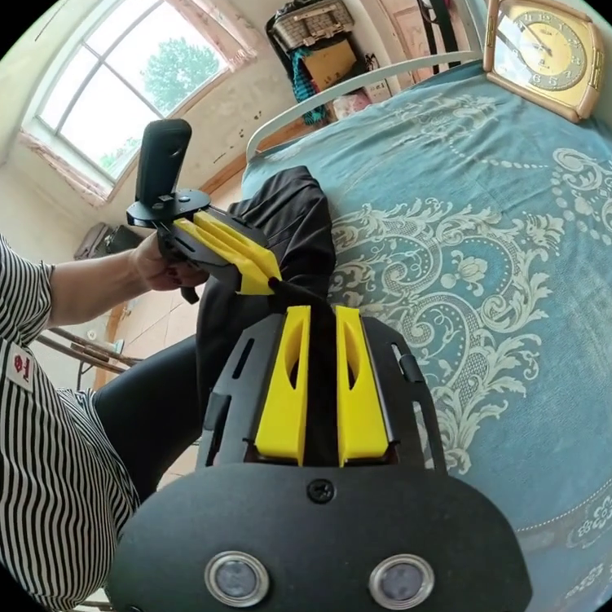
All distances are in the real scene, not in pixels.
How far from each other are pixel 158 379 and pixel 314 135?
816 mm

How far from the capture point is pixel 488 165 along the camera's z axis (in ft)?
0.947

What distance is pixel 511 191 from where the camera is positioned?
250 mm

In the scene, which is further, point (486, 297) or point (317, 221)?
point (317, 221)

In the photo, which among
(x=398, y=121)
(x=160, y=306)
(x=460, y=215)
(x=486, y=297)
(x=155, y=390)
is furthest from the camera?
(x=160, y=306)

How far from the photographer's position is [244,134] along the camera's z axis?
2559mm

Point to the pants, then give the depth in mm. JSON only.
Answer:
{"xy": [300, 215], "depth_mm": 388}

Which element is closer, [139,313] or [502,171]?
[502,171]

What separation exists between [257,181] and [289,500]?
2.556 feet

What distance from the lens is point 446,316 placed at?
24.6 cm

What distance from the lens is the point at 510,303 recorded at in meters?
0.206

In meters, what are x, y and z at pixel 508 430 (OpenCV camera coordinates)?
(0.208, 0.129, 0.156)

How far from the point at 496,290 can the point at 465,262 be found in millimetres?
57

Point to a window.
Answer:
(124, 96)

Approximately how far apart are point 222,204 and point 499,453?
308.9 cm

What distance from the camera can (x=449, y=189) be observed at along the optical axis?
316mm

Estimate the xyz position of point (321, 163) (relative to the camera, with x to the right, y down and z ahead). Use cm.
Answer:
(3.5, -37.8, 53.9)

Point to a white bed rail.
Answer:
[351,85]

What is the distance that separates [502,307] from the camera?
210 mm

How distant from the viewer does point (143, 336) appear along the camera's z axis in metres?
2.302
